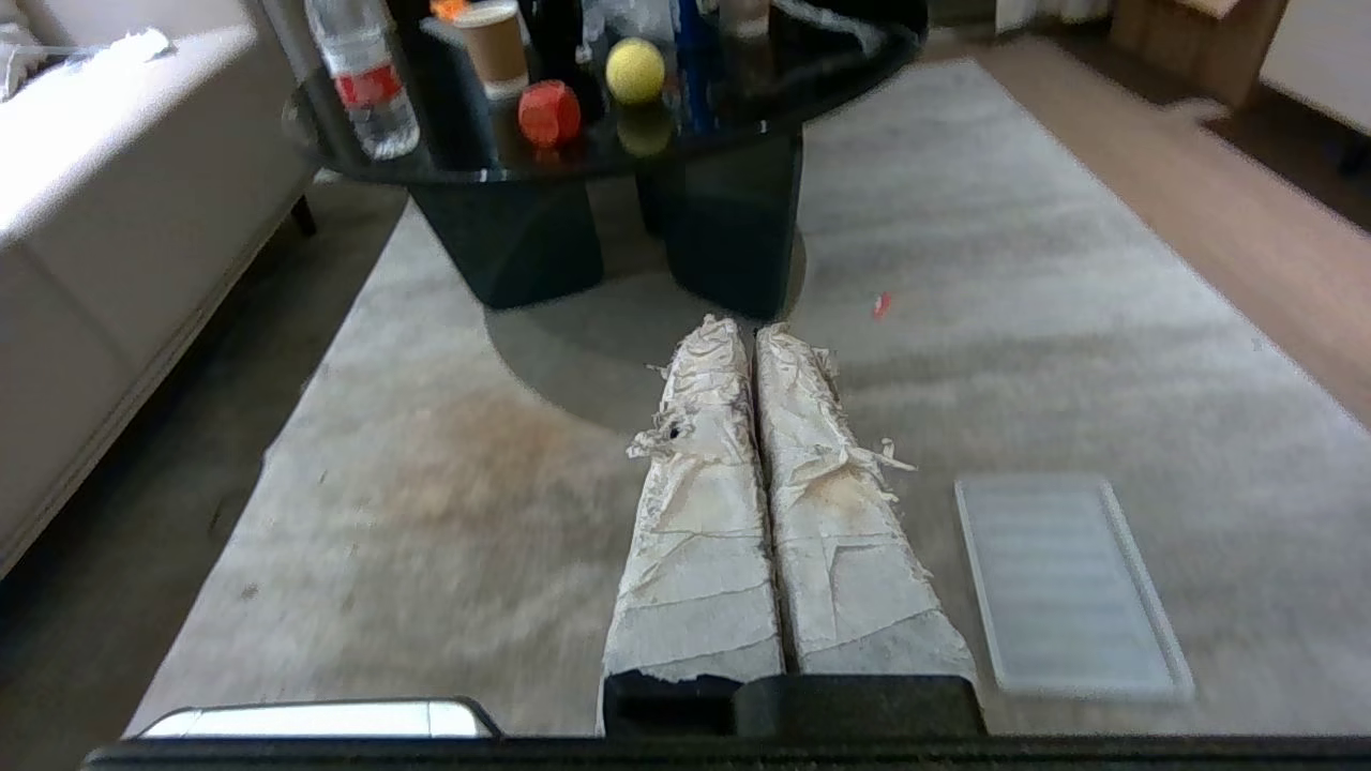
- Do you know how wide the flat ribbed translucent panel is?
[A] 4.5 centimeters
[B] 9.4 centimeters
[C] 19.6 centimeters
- [C] 19.6 centimeters
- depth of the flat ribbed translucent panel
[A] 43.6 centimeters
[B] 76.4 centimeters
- [B] 76.4 centimeters
